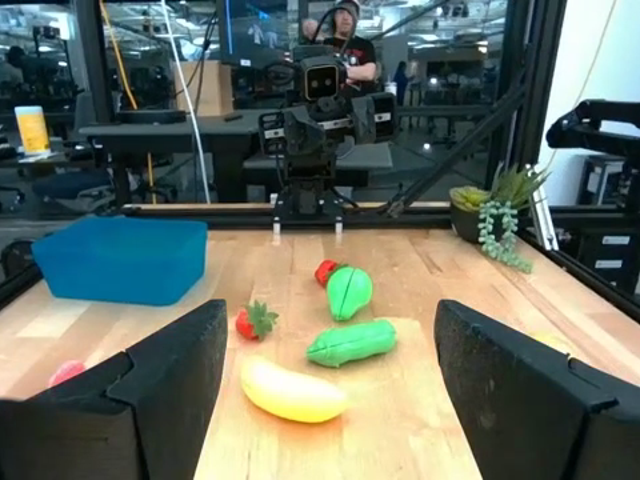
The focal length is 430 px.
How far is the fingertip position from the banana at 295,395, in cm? Roughly 23.1 centimetres
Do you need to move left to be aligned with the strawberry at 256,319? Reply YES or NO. YES
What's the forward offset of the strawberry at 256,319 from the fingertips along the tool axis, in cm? Roughly 27.9 centimetres
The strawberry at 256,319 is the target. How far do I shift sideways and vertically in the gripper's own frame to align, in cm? Left 4.9 centimetres, down 16.0 centimetres
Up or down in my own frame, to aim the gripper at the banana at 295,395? Down
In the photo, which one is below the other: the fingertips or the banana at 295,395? The banana at 295,395
